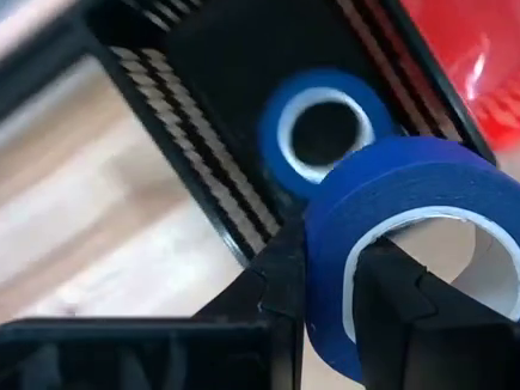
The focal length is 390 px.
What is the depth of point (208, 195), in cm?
16.8
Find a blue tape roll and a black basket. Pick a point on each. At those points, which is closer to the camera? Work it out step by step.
Blue tape roll: at (414, 178), depth ≈ 8.1 cm
Black basket: at (209, 26), depth ≈ 20.6 cm
Depths: 8.1 < 20.6
Answer: blue tape roll
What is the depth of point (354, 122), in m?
0.188
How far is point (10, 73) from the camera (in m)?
0.200
